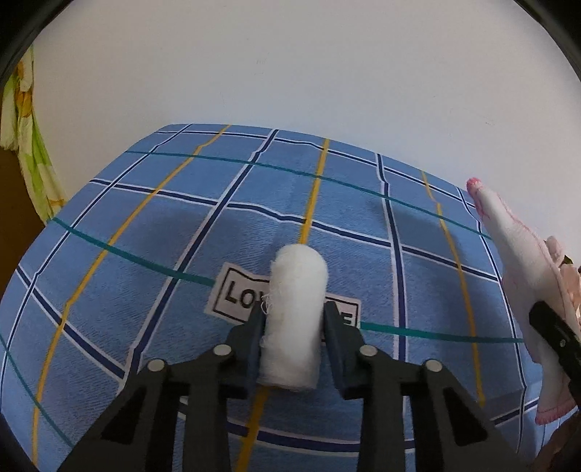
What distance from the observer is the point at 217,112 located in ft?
0.989

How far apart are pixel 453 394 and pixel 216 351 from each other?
87 millimetres

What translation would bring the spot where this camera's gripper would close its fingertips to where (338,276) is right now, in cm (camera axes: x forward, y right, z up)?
(1.6, 3.0, 1.6)

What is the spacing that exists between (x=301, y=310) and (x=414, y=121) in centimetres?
31.9

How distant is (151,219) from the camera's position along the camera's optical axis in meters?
0.158

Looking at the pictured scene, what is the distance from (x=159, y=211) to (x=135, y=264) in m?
0.056

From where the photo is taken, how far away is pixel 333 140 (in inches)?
11.70

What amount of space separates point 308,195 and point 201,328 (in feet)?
0.469

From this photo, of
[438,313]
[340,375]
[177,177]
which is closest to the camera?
[340,375]

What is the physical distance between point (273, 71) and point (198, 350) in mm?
336

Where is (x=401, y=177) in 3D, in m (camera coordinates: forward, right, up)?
(0.261, 0.142, 0.092)

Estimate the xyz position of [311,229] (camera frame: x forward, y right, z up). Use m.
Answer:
(0.172, 0.013, 0.014)

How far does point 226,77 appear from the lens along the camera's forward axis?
255 millimetres

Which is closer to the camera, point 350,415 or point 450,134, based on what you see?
point 350,415

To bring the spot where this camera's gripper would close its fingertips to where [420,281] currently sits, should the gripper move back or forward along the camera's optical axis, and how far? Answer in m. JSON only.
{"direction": "forward", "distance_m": 0.022}

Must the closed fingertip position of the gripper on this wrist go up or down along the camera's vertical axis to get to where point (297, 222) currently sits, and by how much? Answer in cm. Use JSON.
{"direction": "up", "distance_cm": 5.5}

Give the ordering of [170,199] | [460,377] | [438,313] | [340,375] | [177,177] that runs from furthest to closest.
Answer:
[177,177] > [170,199] > [438,313] > [460,377] > [340,375]

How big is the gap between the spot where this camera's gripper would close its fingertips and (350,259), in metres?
0.055

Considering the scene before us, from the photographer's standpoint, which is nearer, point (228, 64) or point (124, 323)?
point (124, 323)

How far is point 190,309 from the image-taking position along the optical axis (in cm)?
11.8

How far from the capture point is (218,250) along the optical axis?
0.483 ft

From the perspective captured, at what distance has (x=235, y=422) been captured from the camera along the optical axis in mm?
81

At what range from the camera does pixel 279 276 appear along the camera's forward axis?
115 mm

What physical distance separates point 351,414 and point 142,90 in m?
0.519

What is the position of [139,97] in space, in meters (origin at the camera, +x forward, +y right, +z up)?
(0.273, -0.290, 0.284)

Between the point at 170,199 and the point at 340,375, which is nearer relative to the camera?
the point at 340,375

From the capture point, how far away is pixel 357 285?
14.3 centimetres
